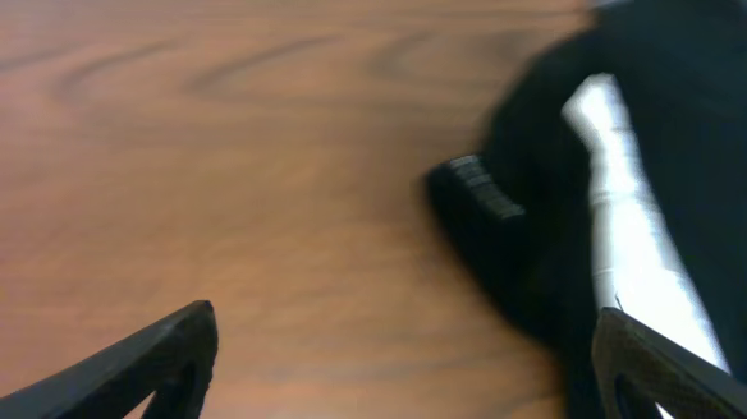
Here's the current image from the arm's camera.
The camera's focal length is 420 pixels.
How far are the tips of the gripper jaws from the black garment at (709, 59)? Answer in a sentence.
I'd put it at 0.275 meters.

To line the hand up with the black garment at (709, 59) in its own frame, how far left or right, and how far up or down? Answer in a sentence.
It's 0.189 meters right and 0.037 meters up in the gripper's frame.

